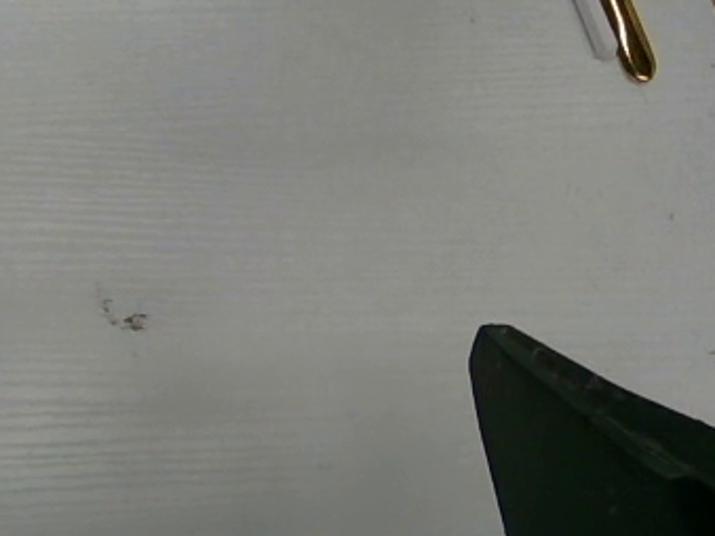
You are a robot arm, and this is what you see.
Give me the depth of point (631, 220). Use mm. ~308 mm
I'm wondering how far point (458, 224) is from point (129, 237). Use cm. ~11.5 cm
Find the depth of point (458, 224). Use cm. ~29.7 cm
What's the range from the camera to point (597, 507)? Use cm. ~10.0 cm
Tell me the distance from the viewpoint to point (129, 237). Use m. ~0.277 m
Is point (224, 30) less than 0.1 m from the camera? no
